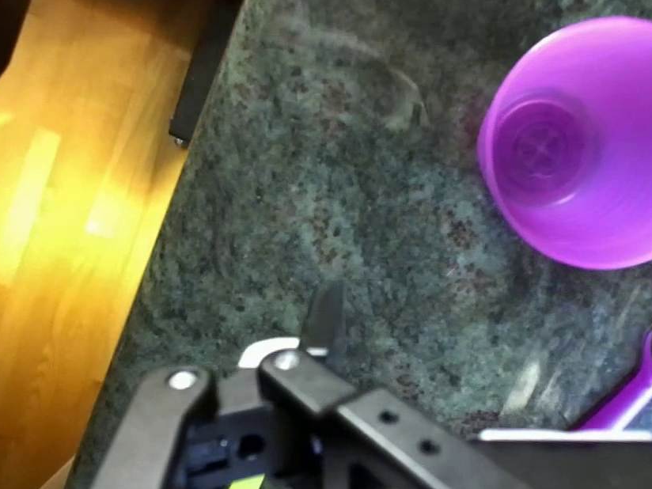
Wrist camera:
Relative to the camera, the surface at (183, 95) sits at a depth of 1.073 m.
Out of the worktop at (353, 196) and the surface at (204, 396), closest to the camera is the surface at (204, 396).
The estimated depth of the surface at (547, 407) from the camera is 0.271 m.
